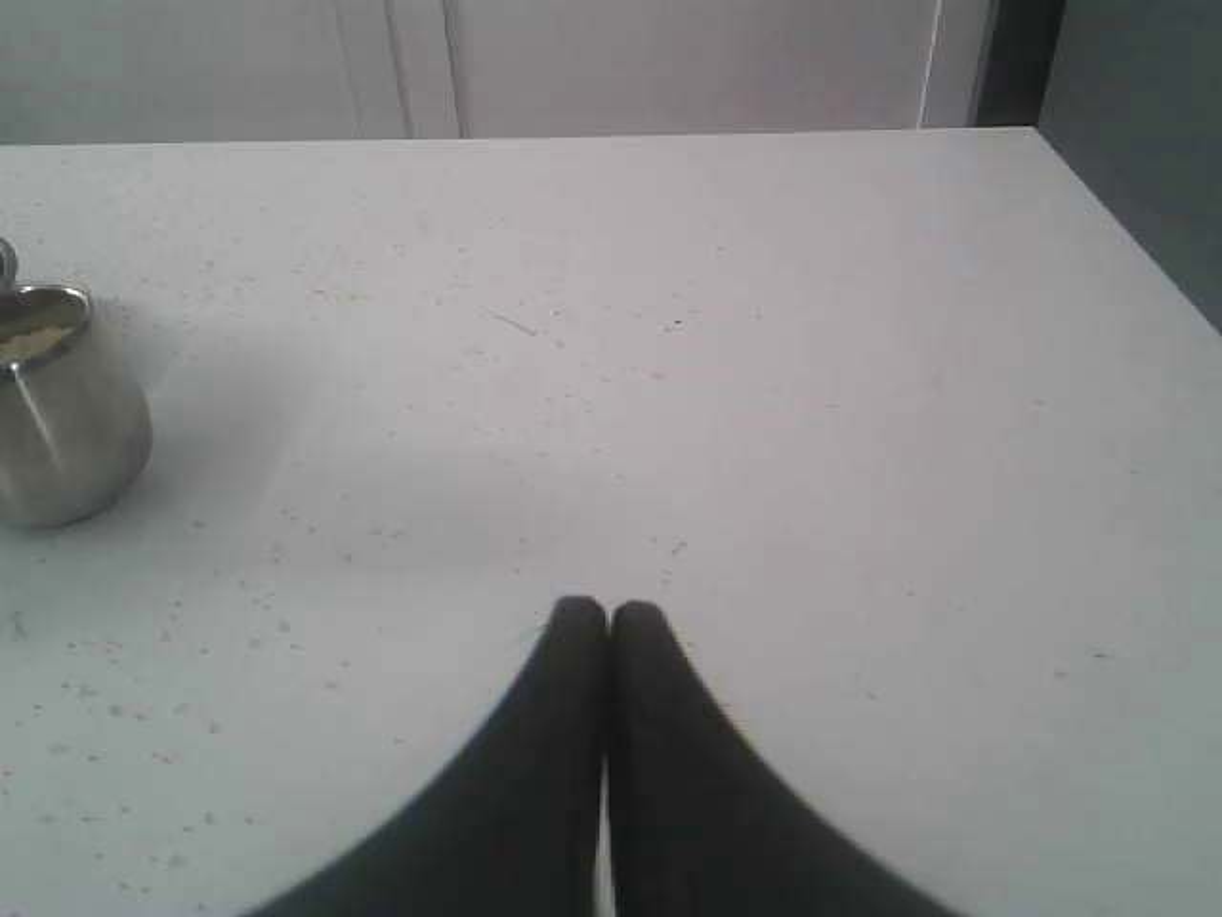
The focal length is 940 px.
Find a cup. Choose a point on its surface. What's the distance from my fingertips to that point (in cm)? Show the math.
Where the fingertips would meet: pixel (603, 669), depth: about 12.0 cm
Cup: pixel (67, 411), depth: about 34.1 cm
Forward = object depth - fingertip depth = 34.1 - 12.0 = 22.1 cm
Right of the fingertips: about -19.4 cm
Down from the fingertips: about -3.5 cm
Total distance = sqrt(forward^2 + right^2 + down^2) = sqrt(22.1^2 + (-19.4)^2 + (-3.5)^2) = 29.6 cm
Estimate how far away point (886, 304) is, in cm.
48.5
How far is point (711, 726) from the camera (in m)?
0.087
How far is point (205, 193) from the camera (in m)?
0.646
